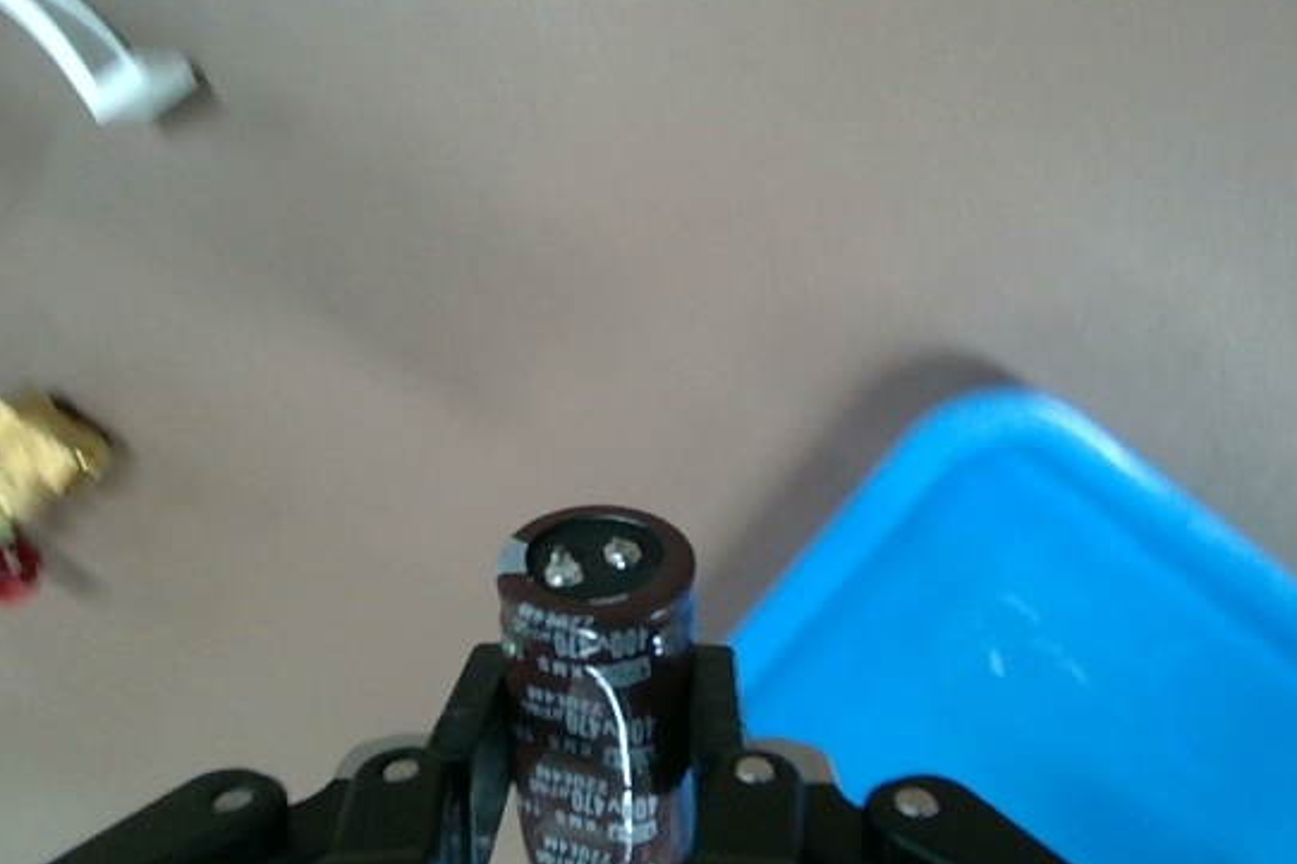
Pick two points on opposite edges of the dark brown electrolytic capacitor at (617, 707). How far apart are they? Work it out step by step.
Real size ≈ 2.7 cm
Edge pixels: (513, 707), (690, 707)
Apparent size = 690 − 513 = 177 px
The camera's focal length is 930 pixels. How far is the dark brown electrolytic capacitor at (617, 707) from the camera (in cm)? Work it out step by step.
Distance from the camera = focal length × real size ÷ apparent size = 930 × 2.7 ÷ 177 = 14.2 cm
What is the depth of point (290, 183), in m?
0.315
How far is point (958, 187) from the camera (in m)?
0.288
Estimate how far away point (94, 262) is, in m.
0.332
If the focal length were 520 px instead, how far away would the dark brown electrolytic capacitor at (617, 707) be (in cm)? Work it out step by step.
Distance from the camera = focal length × real size ÷ apparent size = 520 × 2.7 ÷ 177 = 7.9 cm
